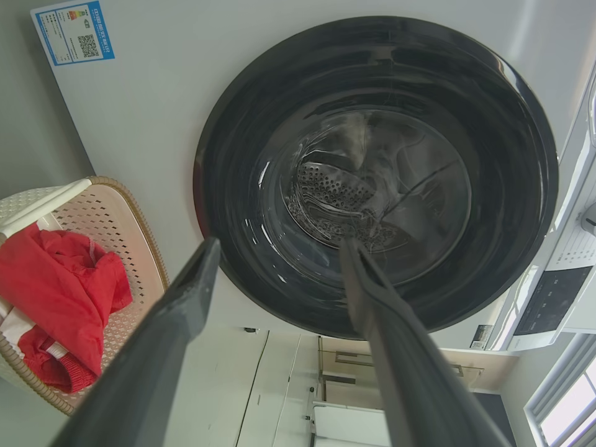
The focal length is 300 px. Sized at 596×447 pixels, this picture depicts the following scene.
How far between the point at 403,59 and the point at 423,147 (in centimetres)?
11.0

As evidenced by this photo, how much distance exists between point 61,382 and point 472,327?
664mm

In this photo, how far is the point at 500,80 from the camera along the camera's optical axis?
35.1 cm

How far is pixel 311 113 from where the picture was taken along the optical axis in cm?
39.9

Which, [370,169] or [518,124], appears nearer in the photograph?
[518,124]

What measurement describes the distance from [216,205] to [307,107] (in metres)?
0.190

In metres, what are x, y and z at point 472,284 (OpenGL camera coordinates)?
(0.260, -0.092, -0.460)

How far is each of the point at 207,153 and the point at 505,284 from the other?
18.27 inches

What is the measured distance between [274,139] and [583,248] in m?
0.512

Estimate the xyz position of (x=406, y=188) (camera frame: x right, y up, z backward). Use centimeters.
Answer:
(15.9, 5.1, -45.5)

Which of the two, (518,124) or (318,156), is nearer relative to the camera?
(518,124)

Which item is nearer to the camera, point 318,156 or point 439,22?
point 439,22

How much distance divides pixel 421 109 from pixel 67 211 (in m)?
0.505

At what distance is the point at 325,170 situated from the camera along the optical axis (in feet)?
1.578

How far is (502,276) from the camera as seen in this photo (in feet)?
1.450

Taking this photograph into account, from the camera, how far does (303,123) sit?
410 millimetres

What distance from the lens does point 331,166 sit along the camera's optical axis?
0.476m

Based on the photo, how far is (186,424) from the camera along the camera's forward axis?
3.082ft

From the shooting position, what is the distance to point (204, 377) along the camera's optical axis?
1.055m

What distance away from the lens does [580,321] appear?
60.8 cm

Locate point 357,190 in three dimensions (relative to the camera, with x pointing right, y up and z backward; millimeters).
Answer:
(94, 52, -492)
